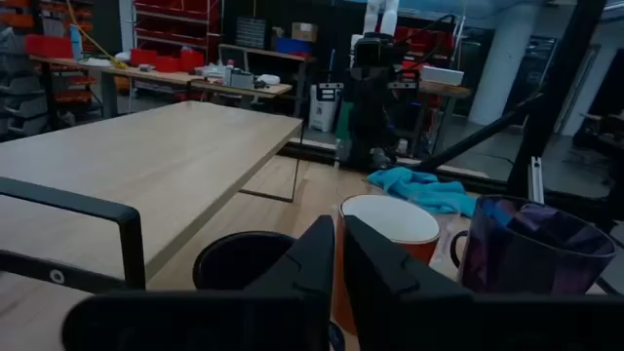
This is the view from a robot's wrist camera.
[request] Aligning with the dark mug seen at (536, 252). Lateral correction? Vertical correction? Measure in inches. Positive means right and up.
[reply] [6, -3]
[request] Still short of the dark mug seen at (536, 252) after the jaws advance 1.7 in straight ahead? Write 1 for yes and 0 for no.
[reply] 1
